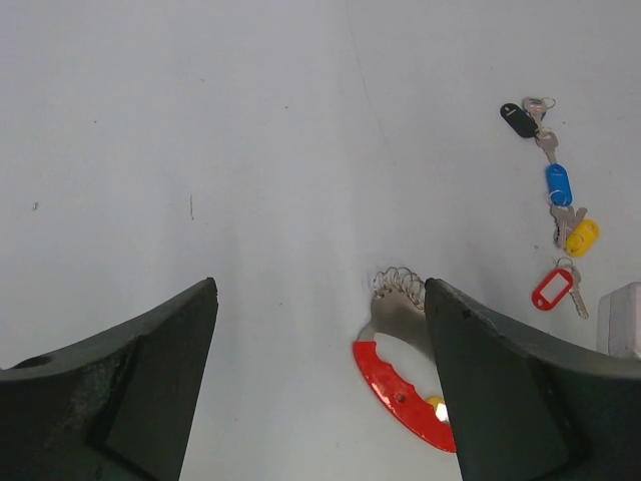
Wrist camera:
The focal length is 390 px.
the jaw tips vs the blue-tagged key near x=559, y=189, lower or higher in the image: lower
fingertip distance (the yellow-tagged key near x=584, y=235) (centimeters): 35.0
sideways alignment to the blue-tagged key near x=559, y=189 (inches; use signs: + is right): 9.6
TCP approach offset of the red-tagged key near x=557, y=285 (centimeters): 12.2
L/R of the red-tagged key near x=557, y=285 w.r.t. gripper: right
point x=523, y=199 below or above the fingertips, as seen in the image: above
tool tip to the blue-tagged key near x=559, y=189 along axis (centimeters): 21.4
